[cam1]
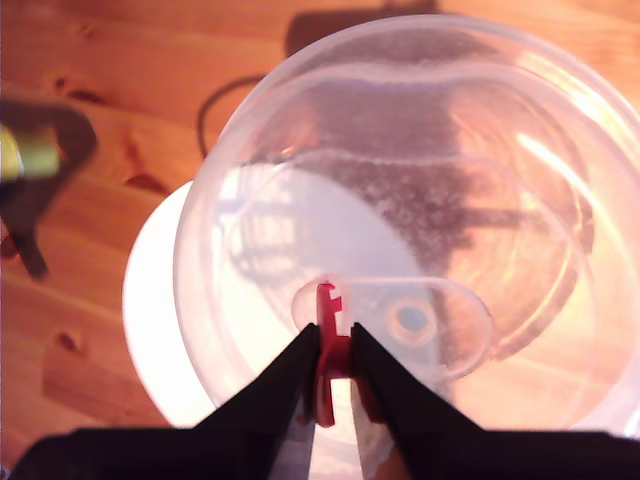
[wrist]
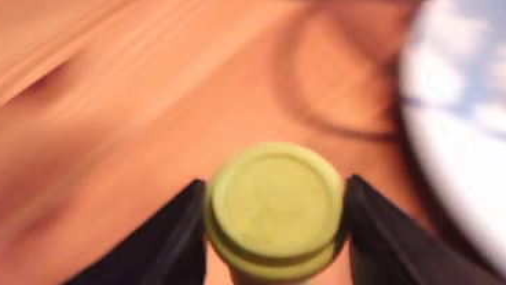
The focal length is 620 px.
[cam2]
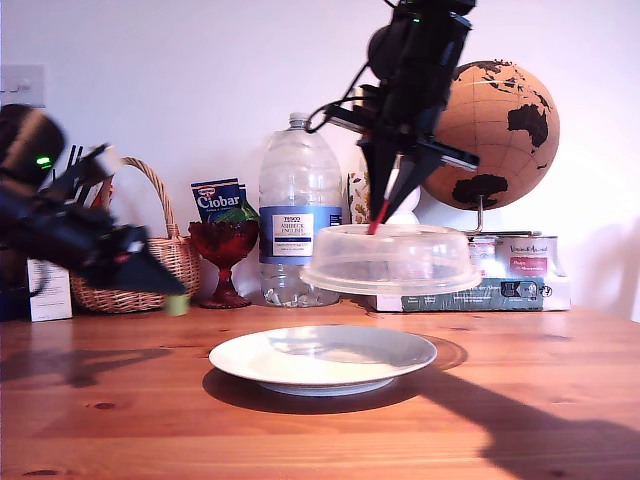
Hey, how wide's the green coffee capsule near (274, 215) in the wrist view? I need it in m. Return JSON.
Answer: {"estimate_m": 0.03}
